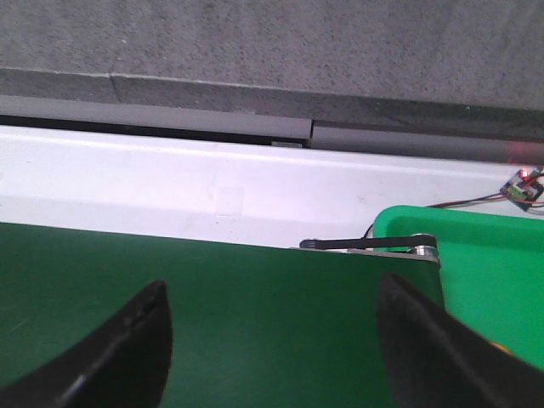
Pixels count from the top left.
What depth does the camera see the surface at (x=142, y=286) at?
33.4 cm, roughly.
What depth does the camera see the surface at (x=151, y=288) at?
10.5 cm, roughly.
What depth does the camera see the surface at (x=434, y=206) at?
46.5 cm, roughly.
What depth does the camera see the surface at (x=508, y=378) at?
6.6 cm, roughly.
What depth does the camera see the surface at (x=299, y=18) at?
52.2 cm, roughly.
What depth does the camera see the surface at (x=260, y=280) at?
34.0 cm, roughly.
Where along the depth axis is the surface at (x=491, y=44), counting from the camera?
It's about 49.8 cm away.
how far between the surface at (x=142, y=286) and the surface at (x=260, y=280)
approx 9.4 cm
